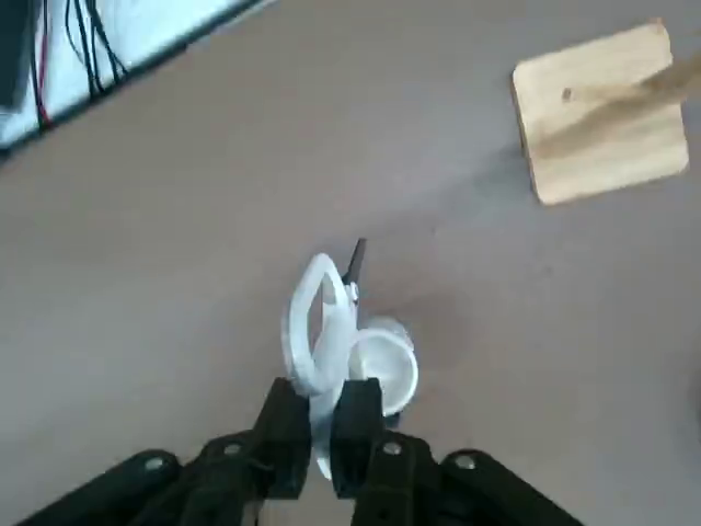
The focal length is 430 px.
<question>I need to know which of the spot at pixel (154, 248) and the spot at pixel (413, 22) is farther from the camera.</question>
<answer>spot at pixel (154, 248)</answer>
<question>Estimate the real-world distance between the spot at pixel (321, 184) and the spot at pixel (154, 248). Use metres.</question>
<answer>0.241</answer>
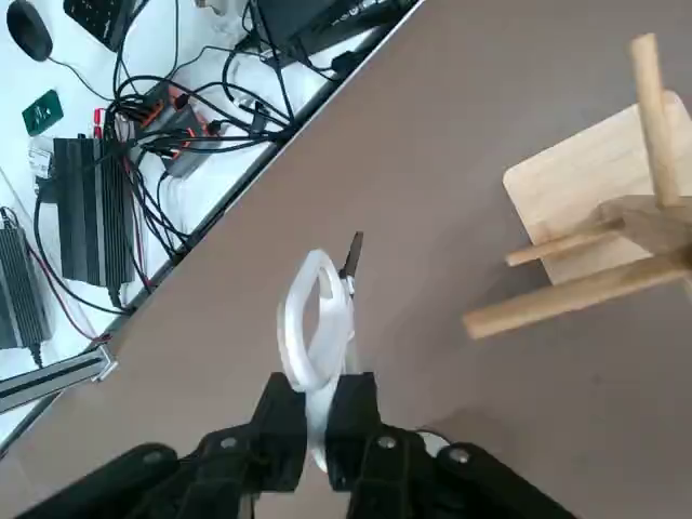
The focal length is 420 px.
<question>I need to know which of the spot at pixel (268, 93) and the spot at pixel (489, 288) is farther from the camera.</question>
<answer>spot at pixel (268, 93)</answer>
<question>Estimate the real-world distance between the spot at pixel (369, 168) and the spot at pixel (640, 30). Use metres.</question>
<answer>0.291</answer>
